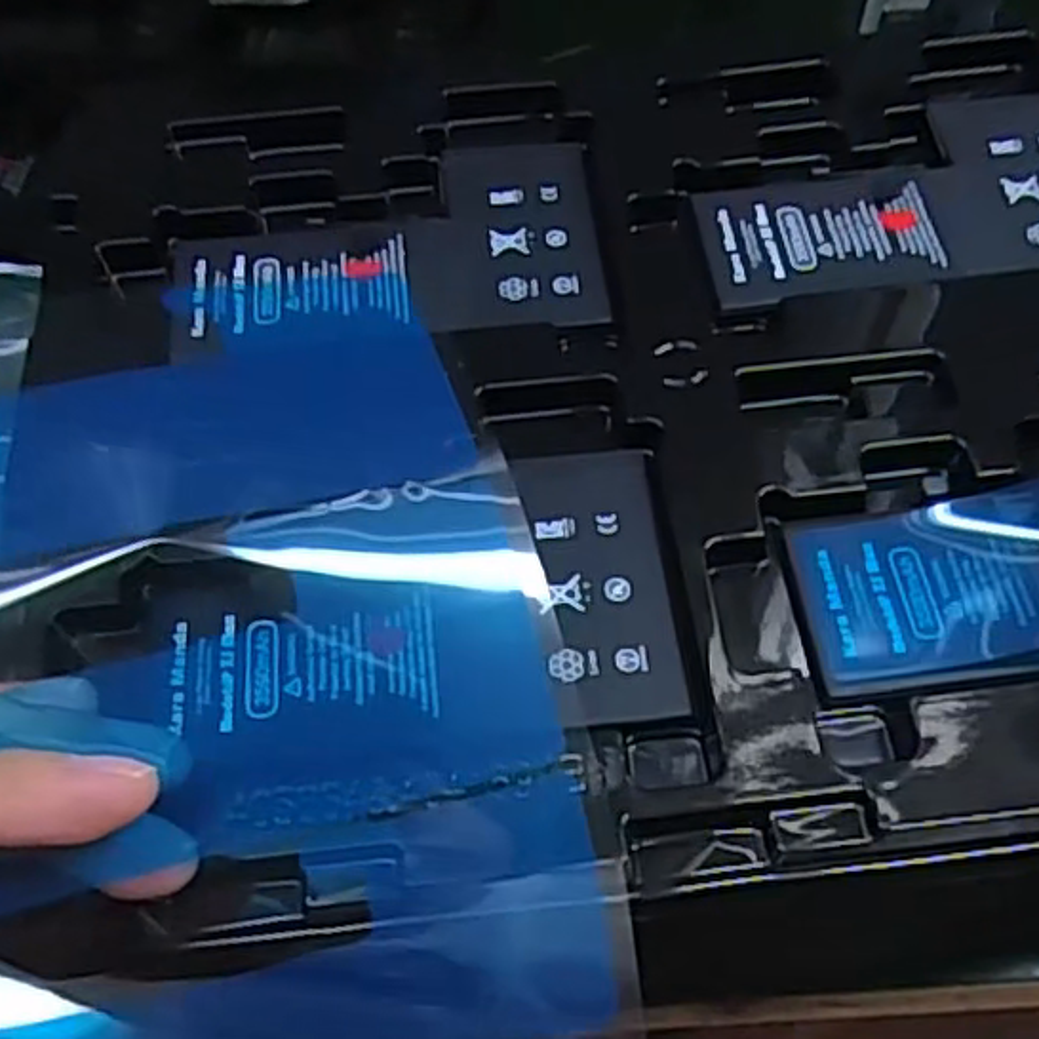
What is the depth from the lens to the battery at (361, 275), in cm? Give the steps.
Opposite edges: (172, 265), (598, 236)
Actual span across the line of sight ≈ 10.4 cm
Span in the image = √((598 − 172)² + (265 − 236)²) = 427 px
Focal length ≈ 1100 px
Depth = focal length × actual span ÷ span in the image = 1100 × 10.4 ÷ 427 = 26.8 cm
